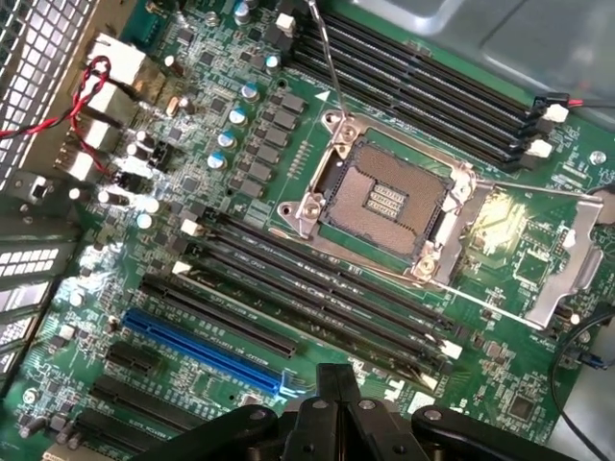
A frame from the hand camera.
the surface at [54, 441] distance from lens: 205 millimetres
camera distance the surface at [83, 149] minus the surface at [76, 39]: 26 millimetres
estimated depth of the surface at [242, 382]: 210 millimetres
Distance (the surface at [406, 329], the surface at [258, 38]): 180 millimetres
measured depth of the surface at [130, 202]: 208 millimetres
